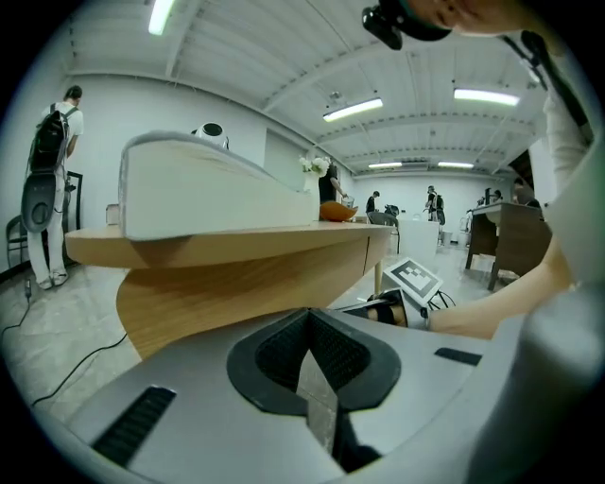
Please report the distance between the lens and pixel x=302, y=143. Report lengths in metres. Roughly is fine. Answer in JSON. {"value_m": 3.4}
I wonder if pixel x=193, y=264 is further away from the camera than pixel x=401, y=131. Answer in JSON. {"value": false}
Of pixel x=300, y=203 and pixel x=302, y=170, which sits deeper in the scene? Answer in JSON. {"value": "pixel x=302, y=170"}
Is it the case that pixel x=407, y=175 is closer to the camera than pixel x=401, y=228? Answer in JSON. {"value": false}
